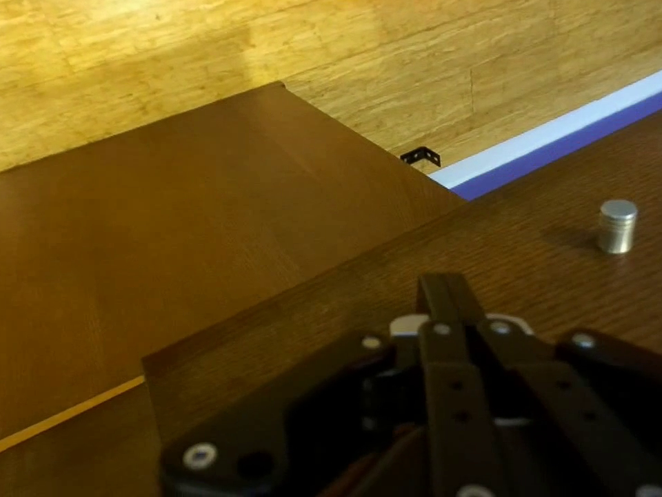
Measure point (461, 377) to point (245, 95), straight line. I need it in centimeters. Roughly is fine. 106 cm
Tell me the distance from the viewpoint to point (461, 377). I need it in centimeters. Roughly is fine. 10 cm
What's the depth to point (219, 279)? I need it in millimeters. 564 mm
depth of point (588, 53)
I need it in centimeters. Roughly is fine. 148 cm
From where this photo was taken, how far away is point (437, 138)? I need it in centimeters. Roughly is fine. 139 cm
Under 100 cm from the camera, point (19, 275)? Yes
